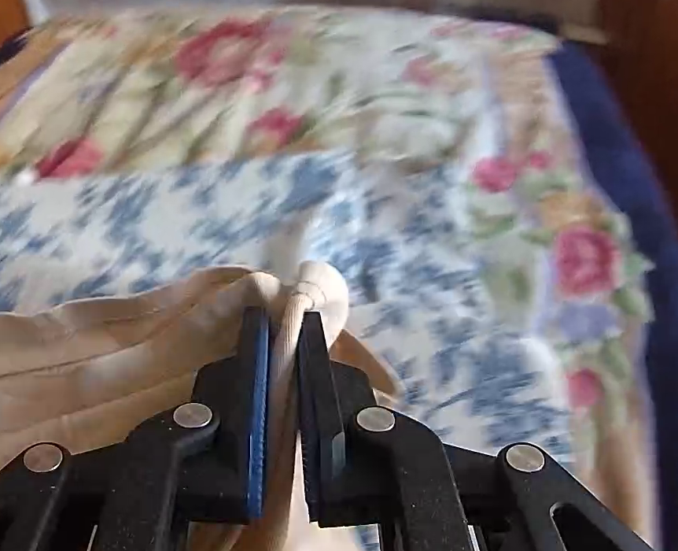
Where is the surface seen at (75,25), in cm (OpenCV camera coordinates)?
(-67.9, -63.3, 99.9)

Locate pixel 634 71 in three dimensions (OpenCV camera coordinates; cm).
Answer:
(102.3, -62.4, 131.1)

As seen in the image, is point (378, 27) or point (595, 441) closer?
point (595, 441)

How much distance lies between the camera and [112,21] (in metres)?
1.027

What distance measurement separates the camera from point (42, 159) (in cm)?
69.7

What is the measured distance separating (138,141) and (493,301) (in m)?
0.589

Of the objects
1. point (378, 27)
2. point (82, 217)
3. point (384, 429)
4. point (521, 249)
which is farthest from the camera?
point (378, 27)

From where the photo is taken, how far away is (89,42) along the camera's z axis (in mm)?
952

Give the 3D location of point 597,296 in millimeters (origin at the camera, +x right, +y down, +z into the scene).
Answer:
(318, 36, 538)

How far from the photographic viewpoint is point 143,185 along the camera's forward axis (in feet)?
1.363

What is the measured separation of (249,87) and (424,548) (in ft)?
2.849

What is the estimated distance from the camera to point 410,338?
204 millimetres

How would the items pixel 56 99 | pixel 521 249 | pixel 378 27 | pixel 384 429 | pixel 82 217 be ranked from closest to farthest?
1. pixel 384 429
2. pixel 82 217
3. pixel 521 249
4. pixel 56 99
5. pixel 378 27

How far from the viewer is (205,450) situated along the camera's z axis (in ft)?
0.254

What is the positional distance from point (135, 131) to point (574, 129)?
0.768 metres

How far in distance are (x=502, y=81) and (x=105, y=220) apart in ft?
2.564

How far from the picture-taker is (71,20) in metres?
1.031

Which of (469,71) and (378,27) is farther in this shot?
(378,27)

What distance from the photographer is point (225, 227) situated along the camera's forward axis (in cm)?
41.7

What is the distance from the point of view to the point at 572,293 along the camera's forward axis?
0.543m

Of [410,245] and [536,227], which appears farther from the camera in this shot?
[536,227]

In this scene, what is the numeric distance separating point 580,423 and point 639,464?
8.3 cm

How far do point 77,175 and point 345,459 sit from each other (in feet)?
2.400
